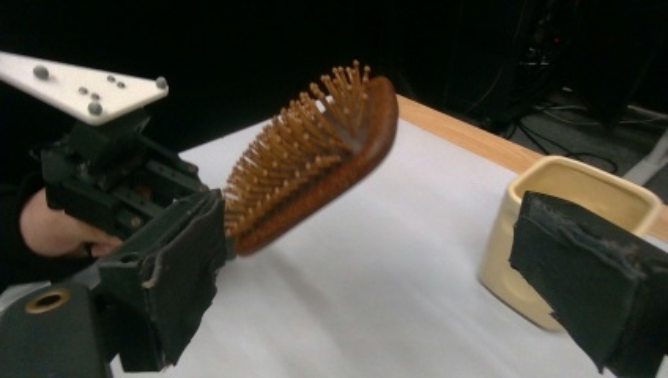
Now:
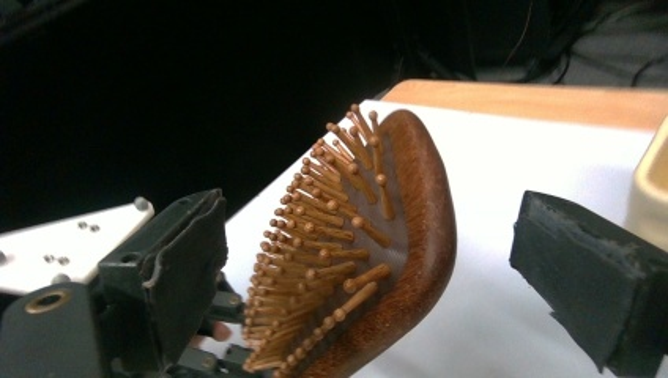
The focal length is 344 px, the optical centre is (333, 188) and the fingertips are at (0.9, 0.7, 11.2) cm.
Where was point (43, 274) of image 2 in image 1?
[79, 100]
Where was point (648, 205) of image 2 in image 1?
[508, 205]
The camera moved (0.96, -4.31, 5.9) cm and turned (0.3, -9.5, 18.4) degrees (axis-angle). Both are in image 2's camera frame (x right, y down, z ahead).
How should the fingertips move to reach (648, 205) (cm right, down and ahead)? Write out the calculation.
In image 1: (508, 205)
Lens distortion: small
Without the rotation = (508, 205) rotated by (-0.3, 9.5, -18.4) degrees = (582, 137)
Disparity in y = 137 - 205 = -68 px
Pixels from centre = 137 - 188 = -51 px
Depth = (focal length · move down - pixels from centre · move ahead) / disparity = (344 · (-4.31) - (-51) · 5.9) / (-68) = (-1482.64 - (-300.9)) / (-68) = -1181.74 / (-68) = 17.4 cm
Right of the camera ≈ 16.1 cm
Down from the camera ≈ 0.9 cm
Offset = (right, down, depth) - fingertips = (16.1, 0.9, 17.4) - (0.9, 0.7, 11.2) = (15.2, 0.2, 6.2) cm
If I closed now, would that point be between the fingertips? no
